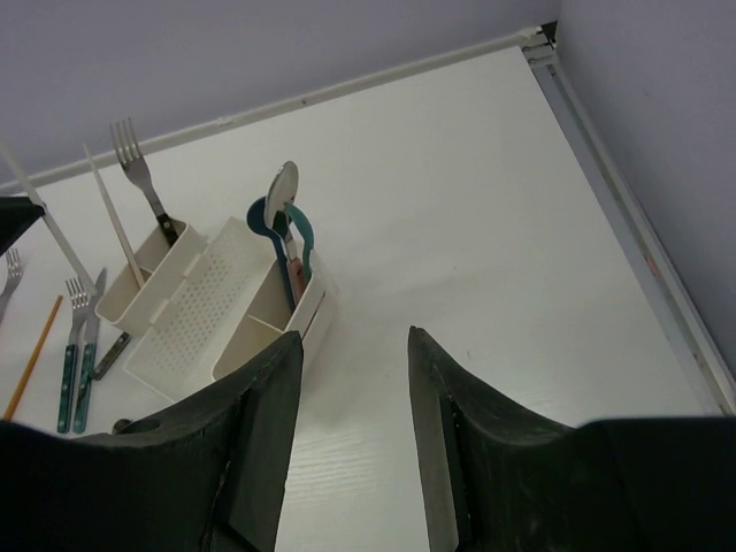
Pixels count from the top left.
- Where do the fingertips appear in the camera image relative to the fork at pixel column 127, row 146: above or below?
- below
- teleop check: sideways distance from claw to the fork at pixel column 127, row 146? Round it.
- left by 24cm
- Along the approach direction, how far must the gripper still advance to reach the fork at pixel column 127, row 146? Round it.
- 31cm
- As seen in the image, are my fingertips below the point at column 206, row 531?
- no
